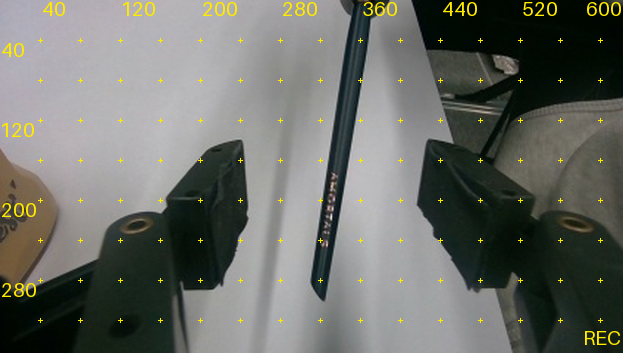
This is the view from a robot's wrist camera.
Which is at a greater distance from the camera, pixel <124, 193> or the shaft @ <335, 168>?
pixel <124, 193>
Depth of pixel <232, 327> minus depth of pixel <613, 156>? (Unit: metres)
-0.063
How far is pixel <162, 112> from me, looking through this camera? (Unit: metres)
0.233
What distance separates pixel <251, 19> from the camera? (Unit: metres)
0.334
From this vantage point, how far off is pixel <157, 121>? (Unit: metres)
0.226
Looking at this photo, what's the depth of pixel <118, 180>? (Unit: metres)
0.191
